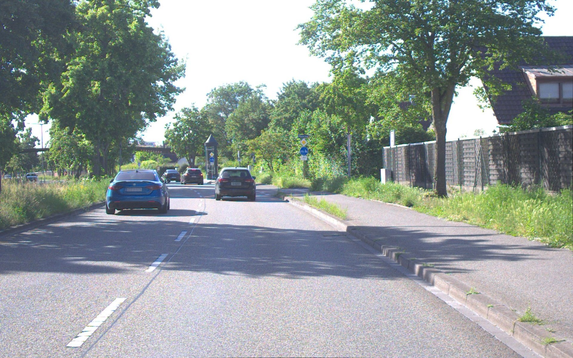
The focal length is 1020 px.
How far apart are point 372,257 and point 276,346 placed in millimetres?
8529

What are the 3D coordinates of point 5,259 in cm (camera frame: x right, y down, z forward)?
(-462, 138, 1693)

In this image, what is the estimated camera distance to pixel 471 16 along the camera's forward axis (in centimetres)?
2878

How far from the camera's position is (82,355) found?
8.25m

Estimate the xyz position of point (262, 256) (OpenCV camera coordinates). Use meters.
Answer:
(-0.38, 1.37, 17.39)

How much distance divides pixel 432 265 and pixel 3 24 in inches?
507

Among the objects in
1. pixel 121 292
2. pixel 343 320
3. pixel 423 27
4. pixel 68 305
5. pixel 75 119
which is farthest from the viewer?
pixel 75 119

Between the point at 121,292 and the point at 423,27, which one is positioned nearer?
the point at 121,292

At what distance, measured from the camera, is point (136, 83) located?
2284 inches

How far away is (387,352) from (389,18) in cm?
2248

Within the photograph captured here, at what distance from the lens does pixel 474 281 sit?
1239 centimetres

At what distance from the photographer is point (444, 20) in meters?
29.5

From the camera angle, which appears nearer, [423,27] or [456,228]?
[456,228]

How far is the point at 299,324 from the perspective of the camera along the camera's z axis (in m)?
9.92

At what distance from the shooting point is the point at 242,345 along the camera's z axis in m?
8.75

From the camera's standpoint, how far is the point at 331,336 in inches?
362

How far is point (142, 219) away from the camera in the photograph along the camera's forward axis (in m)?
28.9

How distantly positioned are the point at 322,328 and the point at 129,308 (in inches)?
94.8

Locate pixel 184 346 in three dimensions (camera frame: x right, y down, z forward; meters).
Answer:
(-0.84, 1.44, 8.65)

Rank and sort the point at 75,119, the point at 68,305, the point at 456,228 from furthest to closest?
the point at 75,119
the point at 456,228
the point at 68,305

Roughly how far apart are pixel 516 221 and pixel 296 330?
1067 centimetres

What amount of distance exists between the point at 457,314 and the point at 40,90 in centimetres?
2018

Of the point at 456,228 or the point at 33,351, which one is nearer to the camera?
the point at 33,351
